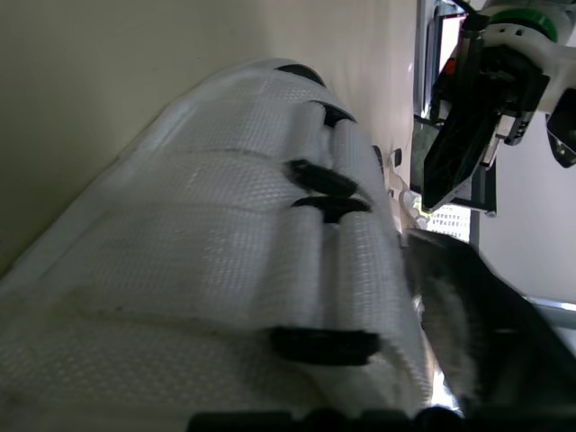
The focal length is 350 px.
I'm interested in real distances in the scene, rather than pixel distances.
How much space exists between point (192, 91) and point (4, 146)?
0.05 m

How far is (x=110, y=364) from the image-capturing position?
7.8cm

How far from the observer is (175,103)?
0.342 feet

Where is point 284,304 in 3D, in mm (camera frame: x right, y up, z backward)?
(-1, -19, -78)

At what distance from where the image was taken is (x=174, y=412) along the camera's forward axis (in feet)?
0.24

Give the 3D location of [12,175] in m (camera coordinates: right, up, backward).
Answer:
(-0.064, 0.010, -0.079)

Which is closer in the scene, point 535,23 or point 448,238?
point 448,238

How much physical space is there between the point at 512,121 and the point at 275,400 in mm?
227

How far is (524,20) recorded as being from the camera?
0.21 m

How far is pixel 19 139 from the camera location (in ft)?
0.26

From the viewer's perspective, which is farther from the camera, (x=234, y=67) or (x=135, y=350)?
(x=234, y=67)

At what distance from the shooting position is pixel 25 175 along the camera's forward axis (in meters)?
0.08

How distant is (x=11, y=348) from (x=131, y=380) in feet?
0.10

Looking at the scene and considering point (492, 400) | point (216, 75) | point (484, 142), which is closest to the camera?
point (492, 400)

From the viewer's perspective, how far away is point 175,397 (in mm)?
75

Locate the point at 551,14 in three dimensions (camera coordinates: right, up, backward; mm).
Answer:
(165, 129, -215)

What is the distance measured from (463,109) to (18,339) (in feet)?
0.77

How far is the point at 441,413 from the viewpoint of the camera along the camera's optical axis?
0.06 m

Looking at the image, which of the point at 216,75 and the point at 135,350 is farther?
the point at 216,75

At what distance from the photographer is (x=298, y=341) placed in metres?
0.07

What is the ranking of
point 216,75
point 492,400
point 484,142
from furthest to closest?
point 484,142
point 216,75
point 492,400
